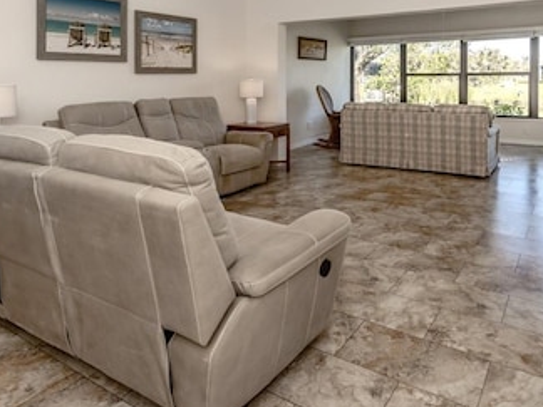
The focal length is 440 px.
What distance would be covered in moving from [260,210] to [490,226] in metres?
1.98

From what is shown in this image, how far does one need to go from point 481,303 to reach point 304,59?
630 cm

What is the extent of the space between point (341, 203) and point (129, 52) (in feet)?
9.36

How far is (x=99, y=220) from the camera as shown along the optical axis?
142cm

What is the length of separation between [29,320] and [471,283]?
2146mm

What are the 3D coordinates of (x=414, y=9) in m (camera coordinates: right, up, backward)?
(1.73, 2.35, -4.81)

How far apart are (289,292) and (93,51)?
3922mm

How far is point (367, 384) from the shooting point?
174cm

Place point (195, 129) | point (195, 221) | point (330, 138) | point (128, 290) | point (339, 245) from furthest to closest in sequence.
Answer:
point (330, 138) → point (195, 129) → point (339, 245) → point (128, 290) → point (195, 221)

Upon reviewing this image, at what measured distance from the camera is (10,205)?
178 cm

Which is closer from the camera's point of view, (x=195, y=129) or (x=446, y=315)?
(x=446, y=315)

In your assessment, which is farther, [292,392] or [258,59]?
[258,59]

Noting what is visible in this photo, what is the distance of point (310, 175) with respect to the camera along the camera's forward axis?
553 cm

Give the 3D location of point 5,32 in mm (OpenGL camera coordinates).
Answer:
(-2206, 1478, -3879)

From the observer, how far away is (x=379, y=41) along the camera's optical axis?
8432 millimetres

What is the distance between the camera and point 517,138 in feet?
24.6

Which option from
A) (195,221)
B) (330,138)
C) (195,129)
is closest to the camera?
(195,221)

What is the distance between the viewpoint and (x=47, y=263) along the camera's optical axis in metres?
1.79

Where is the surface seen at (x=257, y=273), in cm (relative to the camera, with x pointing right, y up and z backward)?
(-3, -20, -144)

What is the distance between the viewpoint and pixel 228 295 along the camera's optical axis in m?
1.40

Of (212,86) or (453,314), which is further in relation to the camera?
(212,86)

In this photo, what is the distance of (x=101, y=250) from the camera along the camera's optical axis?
1483mm

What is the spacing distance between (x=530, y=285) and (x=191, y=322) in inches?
76.7
